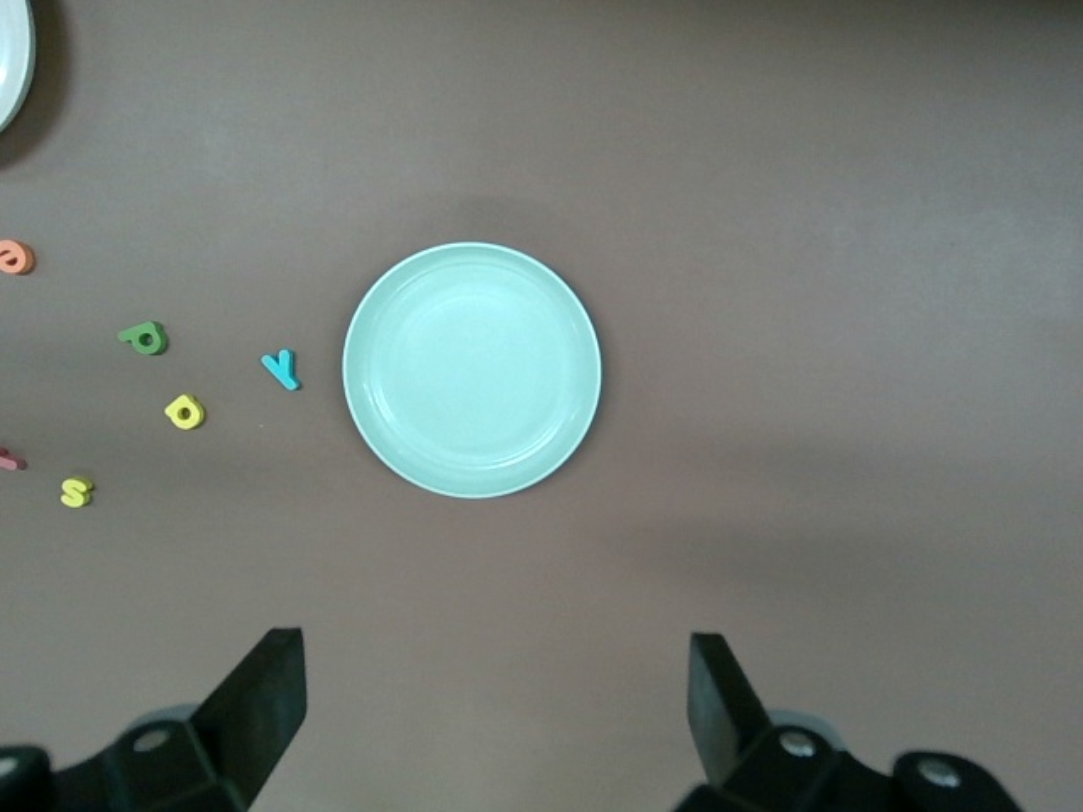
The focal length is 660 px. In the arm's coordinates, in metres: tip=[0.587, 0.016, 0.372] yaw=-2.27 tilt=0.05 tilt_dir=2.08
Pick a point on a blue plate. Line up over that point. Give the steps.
Blue plate: at (471, 359)
Going straight down, the gripper lands at: (536, 407)
Gap right in the picture ≈ -0.051 m
Gap up in the picture ≈ 0.039 m
Picture right, in the arm's axes = (cos(yaw), sin(yaw)) = (cos(-2.27), sin(-2.27)) = (-0.644, -0.765)
Picture up, in the arm's axes = (-sin(yaw), cos(yaw)) = (0.765, -0.644)
Move = gap right × picture right + gap up × picture up = -0.051 × (-0.644, -0.765) + 0.039 × (0.765, -0.644) = (0.063, 0.014) m
New position = tip + move = (0.587, 0.016) + (0.063, 0.014) = (0.650, 0.030) m
Distance to move = √(0.063² + 0.014²) = 0.065 m
Lined up before the move (within 0.02 m)? 0.065 ≥ 0.02, so no
